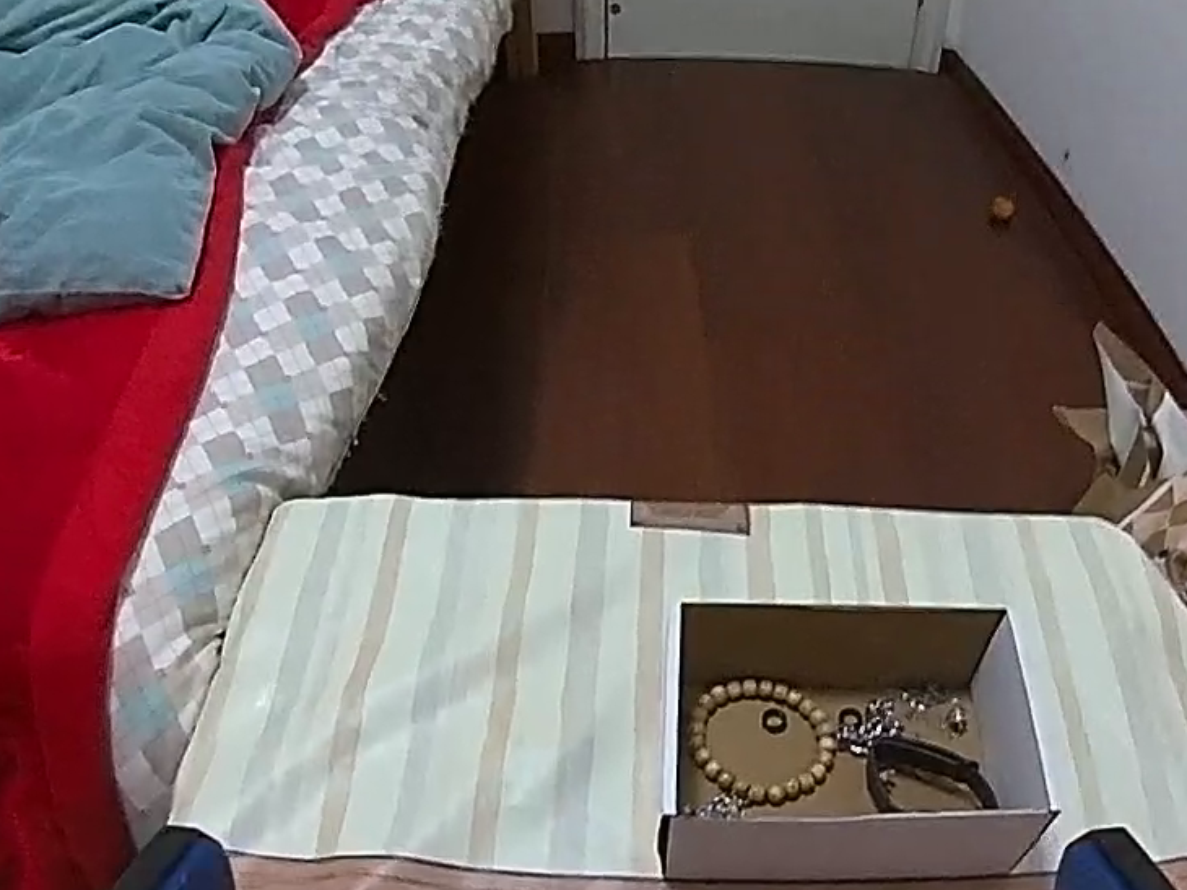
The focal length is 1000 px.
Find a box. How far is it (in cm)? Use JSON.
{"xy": [859, 846], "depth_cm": 42.7}
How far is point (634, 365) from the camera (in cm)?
144.1
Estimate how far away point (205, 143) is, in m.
0.78
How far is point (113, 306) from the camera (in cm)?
69.2
